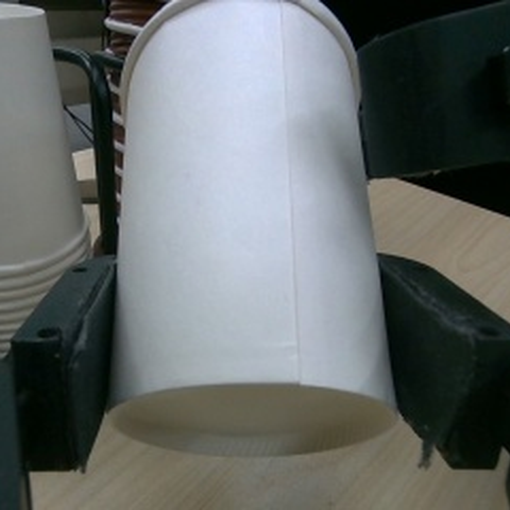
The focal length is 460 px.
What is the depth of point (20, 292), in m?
0.188
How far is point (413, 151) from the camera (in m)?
0.074
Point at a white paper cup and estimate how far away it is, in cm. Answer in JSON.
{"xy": [249, 364], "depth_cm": 6.7}
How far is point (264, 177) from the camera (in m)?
0.077
